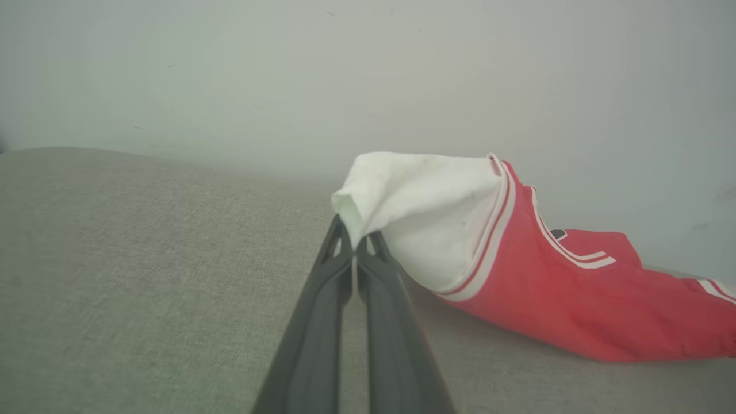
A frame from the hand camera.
(1) the depth at the pale wall at (x=368, y=69)?
[A] 194 millimeters [B] 398 millimeters [C] 95 millimeters
Solution: B
(2) Compare the depth of the spot at (x=127, y=342) and the spot at (x=221, y=71); which is closer to the camera?
[A] the spot at (x=221, y=71) [B] the spot at (x=127, y=342)
Solution: B
(3) In this picture, how far from the camera is the spot at (x=411, y=56)?
[A] 791 millimeters [B] 387 millimeters [C] 190 millimeters
Solution: B
(4) How much distance separates the camera from the spot at (x=464, y=29)?
[A] 236 millimeters [B] 368 millimeters
Solution: B
(5) How far is it from the pale wall at (x=368, y=69) over to the spot at (x=230, y=346)?
[A] 367 millimeters [B] 181 millimeters [C] 743 millimeters [D] 1505 millimeters
Solution: A
(6) Looking at this photo, what's the depth of the spot at (x=361, y=44)?
[A] 1543 millimeters [B] 3108 millimeters [C] 766 millimeters [D] 380 millimeters
Solution: D
(7) i need the depth for the spot at (x=230, y=346)
[A] 166 millimeters [B] 265 millimeters
Solution: A
